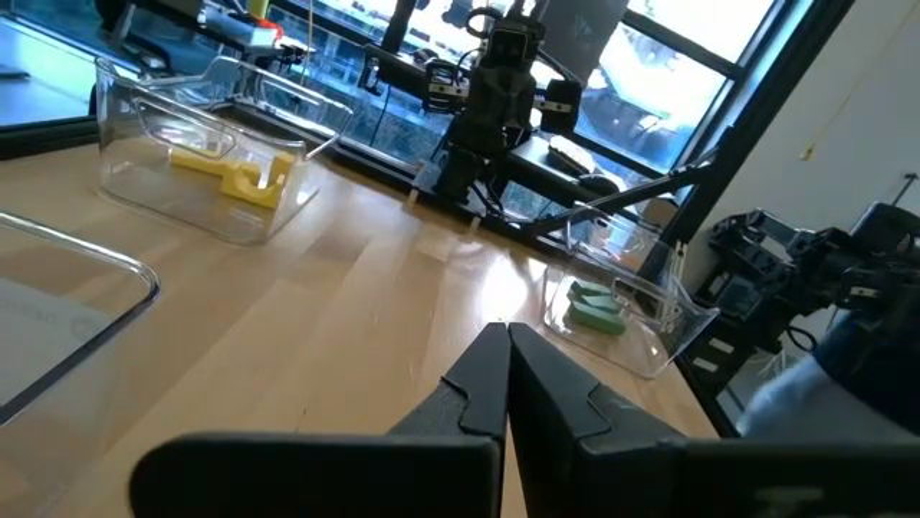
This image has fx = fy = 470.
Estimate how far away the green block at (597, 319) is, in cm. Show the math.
Physical span ≈ 7.9 cm
Edges: (570, 310), (624, 328)
Apparent span = sqrt((624 - 570)^2 + (328 - 310)^2) = 57 px
Depth = focal length * physical span / apparent span = 470 * 7.9 / 57 = 65.1 cm
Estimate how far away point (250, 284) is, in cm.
38.8
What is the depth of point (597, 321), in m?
0.61
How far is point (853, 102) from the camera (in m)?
2.84
